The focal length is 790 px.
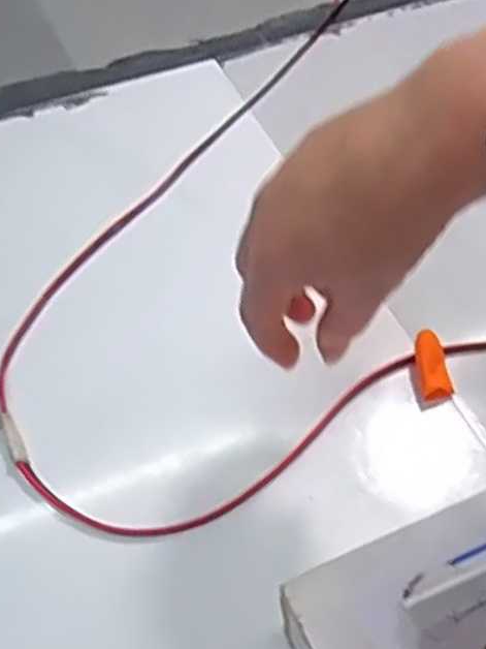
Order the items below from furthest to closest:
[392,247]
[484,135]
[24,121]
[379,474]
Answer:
[24,121]
[379,474]
[392,247]
[484,135]

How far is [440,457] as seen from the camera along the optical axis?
0.435 meters

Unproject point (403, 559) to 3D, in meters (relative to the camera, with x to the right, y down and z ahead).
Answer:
(0.069, 0.100, 0.320)

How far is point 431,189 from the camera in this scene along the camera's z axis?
277 millimetres

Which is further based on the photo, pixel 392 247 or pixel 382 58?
pixel 382 58

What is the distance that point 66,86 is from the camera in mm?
673

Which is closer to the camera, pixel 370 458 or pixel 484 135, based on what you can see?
pixel 484 135

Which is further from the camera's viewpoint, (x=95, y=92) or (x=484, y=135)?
(x=95, y=92)

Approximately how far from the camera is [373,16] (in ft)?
2.367

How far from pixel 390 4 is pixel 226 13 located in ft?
0.506

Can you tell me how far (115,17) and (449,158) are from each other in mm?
589

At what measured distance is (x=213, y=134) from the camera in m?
0.638

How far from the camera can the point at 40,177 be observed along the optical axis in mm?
637

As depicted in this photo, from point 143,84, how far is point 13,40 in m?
0.117

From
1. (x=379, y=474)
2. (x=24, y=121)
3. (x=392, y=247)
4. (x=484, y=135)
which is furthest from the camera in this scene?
(x=24, y=121)

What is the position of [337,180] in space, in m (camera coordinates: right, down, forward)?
(0.036, -0.052, 0.300)

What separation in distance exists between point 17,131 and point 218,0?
26.3 cm

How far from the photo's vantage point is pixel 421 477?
1.404 feet

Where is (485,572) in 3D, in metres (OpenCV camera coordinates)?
(0.080, 0.081, 0.243)

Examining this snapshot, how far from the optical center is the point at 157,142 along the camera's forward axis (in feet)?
2.119

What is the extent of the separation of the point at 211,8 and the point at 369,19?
15.8 cm

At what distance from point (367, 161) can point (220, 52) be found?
44.0cm

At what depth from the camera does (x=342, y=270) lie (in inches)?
12.49
